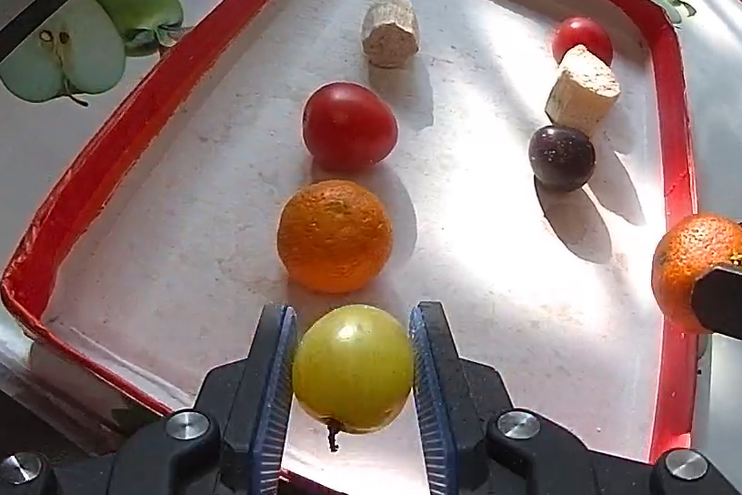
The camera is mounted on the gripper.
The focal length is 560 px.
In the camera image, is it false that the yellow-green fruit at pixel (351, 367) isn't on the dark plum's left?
Yes
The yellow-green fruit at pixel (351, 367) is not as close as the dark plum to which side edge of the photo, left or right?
Right
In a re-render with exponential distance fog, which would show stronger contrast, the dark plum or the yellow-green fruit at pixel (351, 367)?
The yellow-green fruit
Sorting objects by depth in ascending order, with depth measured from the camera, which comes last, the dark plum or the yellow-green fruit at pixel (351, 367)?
The dark plum
